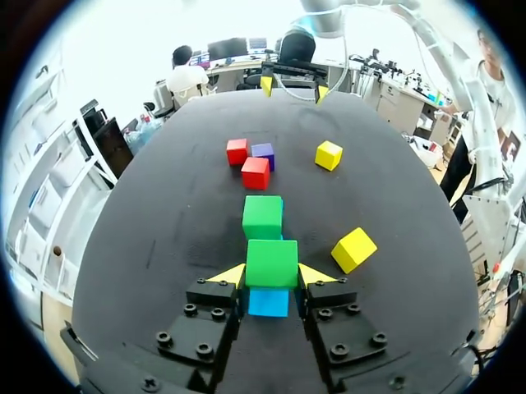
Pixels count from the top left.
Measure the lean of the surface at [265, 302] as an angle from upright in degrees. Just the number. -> 86
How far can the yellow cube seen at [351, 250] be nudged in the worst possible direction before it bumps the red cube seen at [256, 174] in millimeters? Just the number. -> 116
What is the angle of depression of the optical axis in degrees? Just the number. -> 49
